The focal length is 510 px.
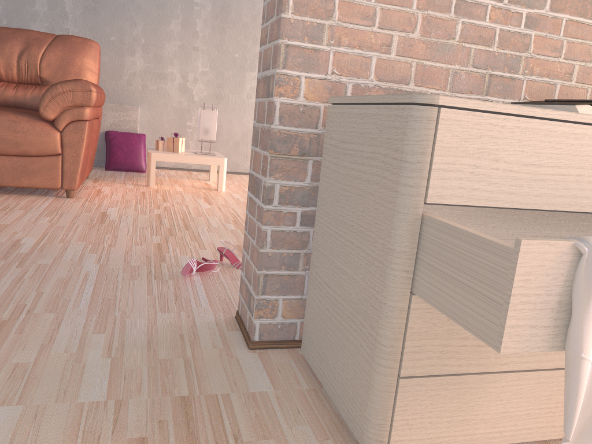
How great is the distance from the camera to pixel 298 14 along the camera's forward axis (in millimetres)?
1111

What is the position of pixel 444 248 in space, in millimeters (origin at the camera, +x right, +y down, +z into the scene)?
(211, 38, 728)

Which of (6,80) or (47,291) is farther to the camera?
(6,80)

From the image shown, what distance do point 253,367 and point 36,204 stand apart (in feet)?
6.41

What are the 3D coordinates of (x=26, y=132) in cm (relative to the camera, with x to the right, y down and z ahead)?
(-142, -47, 270)

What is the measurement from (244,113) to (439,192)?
4.14 meters

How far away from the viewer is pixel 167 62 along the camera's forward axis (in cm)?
447

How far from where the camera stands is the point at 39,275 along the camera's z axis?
160 centimetres

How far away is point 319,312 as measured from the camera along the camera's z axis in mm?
1109

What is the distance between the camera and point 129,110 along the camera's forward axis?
4300 millimetres

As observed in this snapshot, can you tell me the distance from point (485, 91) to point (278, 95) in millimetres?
532

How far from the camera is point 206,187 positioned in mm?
3801

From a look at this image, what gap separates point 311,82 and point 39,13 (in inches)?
153

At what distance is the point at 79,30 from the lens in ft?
13.9

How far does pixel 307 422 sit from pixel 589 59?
1161mm

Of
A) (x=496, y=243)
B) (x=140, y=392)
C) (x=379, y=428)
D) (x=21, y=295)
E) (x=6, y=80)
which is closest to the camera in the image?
(x=496, y=243)

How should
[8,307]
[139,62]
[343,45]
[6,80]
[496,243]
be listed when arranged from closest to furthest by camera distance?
[496,243] < [343,45] < [8,307] < [6,80] < [139,62]

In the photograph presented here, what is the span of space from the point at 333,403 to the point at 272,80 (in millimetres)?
710

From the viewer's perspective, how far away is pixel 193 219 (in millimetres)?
2643

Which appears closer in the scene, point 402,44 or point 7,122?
point 402,44

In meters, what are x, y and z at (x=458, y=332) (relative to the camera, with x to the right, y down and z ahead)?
(0.27, 0.18, 0.85)

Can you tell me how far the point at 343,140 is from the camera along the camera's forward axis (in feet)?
3.34

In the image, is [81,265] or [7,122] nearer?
[81,265]
